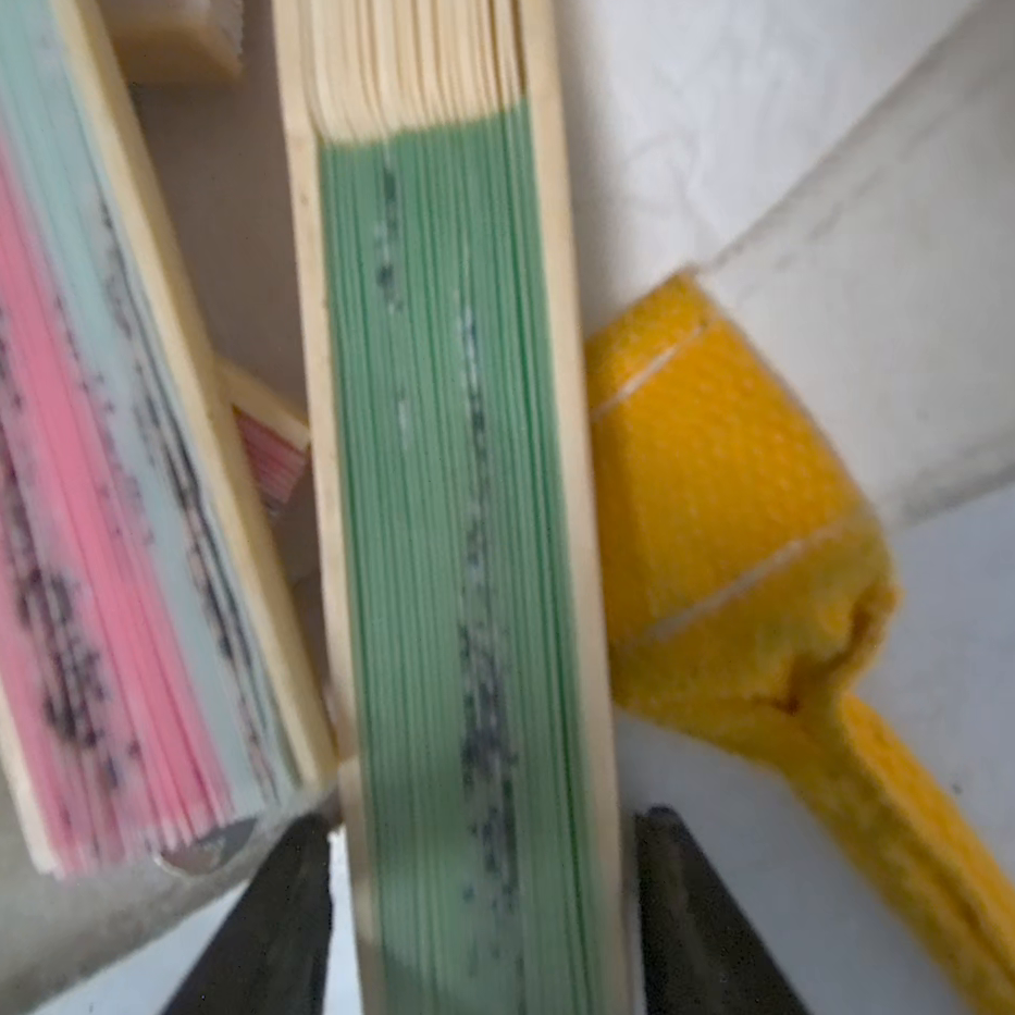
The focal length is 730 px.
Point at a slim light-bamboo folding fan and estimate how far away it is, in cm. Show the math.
Location: (420, 100)
Opposite edges: (317, 443), (583, 420)
Apparent span = √((583 − 317)² + (443 − 420)²) = 267 px
Actual span ≈ 2.9 cm
Distance from the camera = focal length × actual span / apparent span = 730 × 2.9 / 267 = 7.9 cm
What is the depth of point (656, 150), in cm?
9.0
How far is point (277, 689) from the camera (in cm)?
7.6
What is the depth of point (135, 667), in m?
0.075
